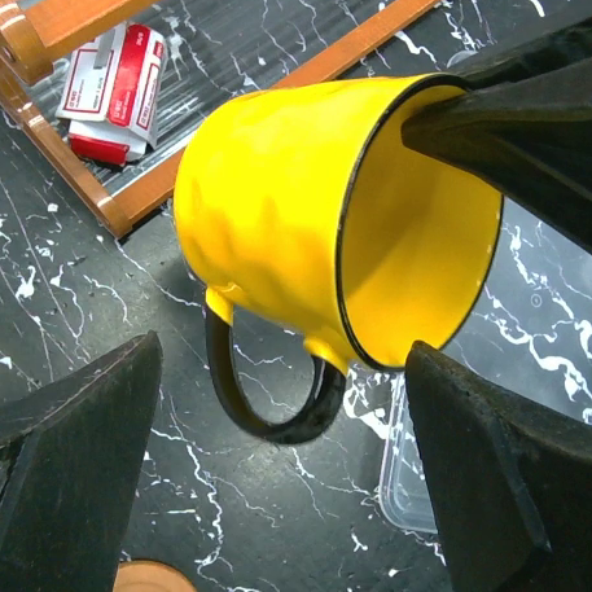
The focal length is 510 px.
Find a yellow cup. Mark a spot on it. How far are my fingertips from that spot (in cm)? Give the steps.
Where the fingertips would meet: pixel (279, 349), depth: about 14.9 cm
Yellow cup: pixel (356, 241), depth: about 19.5 cm
Forward = object depth - fingertip depth = 19.5 - 14.9 = 4.6 cm
Right of the fingertips: about 2.9 cm
Down from the fingertips: about -3.5 cm
Total distance = sqrt(forward^2 + right^2 + down^2) = sqrt(4.6^2 + 2.9^2 + (-3.5)^2) = 6.5 cm
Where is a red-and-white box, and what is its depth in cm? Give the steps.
Position in the image: (115, 73)
Edge pixels: (67, 87), (157, 98)
Size in the image = sqrt((157 - 67)^2 + (98 - 87)^2) = 91 px
Actual size: about 5.7 cm
Distance = focal length * actual size / size in the image = 510 * 5.7 / 91 = 31.9 cm
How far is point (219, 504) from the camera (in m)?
0.34
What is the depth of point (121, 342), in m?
0.33
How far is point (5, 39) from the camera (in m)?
0.18
